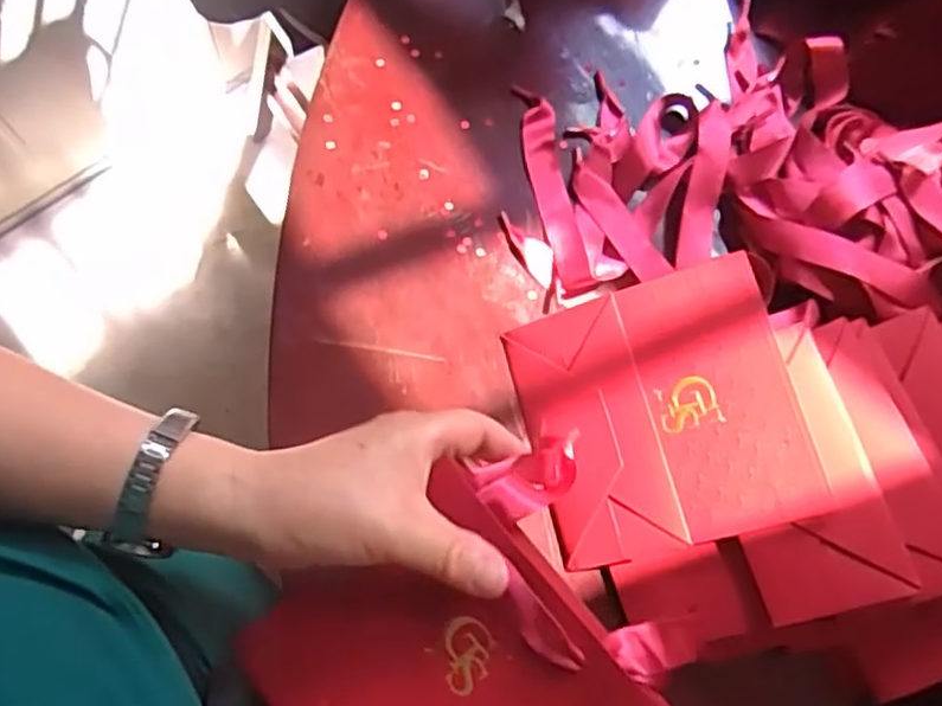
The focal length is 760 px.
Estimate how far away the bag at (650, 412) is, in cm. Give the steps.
Endpoints: (622, 289), (704, 545)
Physical span ~ 14.2 cm
Apparent span = sqrt((704 - 622)**2 + (545 - 289)**2) = 269 px
Distance from the camera = focal length * physical span / apparent span = 760 * 14.2 / 269 = 40.1 cm
